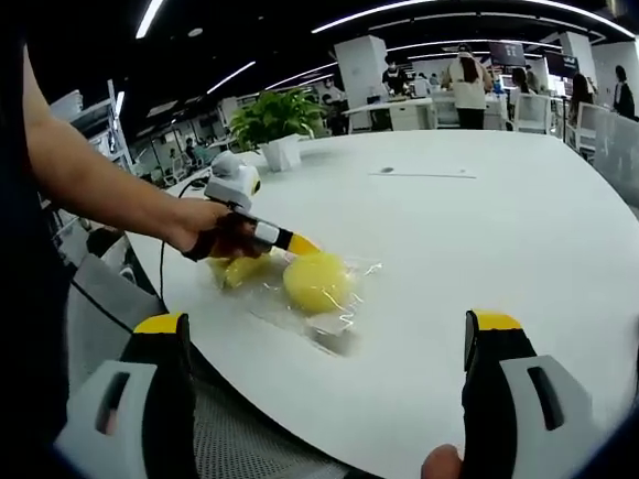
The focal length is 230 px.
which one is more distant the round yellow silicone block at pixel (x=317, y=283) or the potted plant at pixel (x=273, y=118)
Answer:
potted plant
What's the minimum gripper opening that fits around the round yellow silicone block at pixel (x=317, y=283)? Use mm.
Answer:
72
